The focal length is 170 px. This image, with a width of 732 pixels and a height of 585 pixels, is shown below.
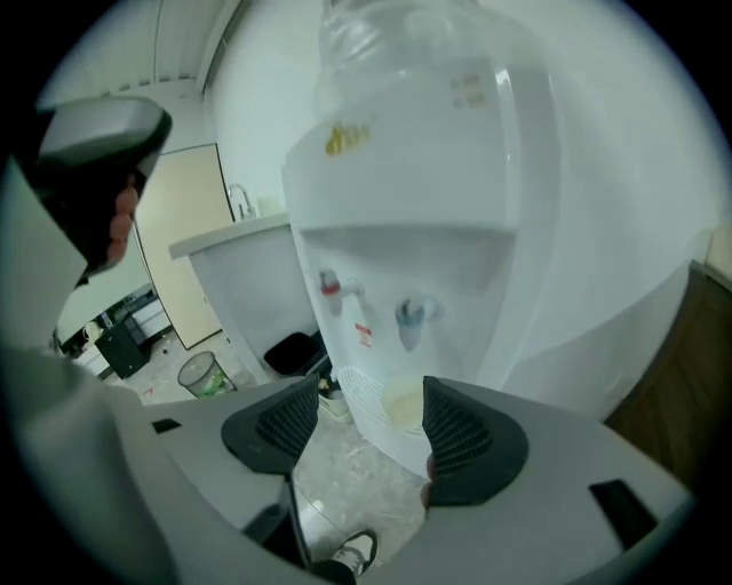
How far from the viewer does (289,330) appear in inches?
29.79

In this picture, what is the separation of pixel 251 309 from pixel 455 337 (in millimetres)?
696

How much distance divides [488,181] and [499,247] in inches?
1.91

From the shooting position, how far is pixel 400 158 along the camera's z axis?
0.102 metres

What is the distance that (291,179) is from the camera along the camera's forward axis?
19.4 cm

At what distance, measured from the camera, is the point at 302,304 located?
30.97 inches

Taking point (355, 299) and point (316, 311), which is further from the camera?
point (316, 311)

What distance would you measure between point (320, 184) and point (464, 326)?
0.207 meters

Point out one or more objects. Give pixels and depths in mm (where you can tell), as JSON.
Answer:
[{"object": "dispenser", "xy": [402, 194], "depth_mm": 116}, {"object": "pale cup", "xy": [404, 403]}, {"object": "taps", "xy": [413, 318]}]

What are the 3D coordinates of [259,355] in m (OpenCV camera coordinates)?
(-0.472, 0.282, 0.650)

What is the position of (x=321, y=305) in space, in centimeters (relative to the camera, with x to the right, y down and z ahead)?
(-8.0, 2.6, 29.3)

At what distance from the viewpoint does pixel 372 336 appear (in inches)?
10.30

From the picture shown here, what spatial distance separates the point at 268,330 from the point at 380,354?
60.3 cm

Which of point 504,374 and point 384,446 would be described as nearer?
point 504,374

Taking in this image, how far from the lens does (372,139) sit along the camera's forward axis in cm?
10.6

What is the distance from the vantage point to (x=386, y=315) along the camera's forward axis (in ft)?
0.730

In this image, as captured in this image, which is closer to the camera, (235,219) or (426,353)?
(426,353)

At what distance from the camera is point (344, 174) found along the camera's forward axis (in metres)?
0.137
